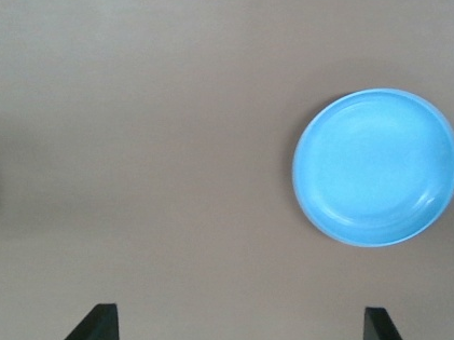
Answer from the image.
Query: Are my fingertips within 0.3 m of the blue plate at (379, 158)? Return a boolean.
Result: False
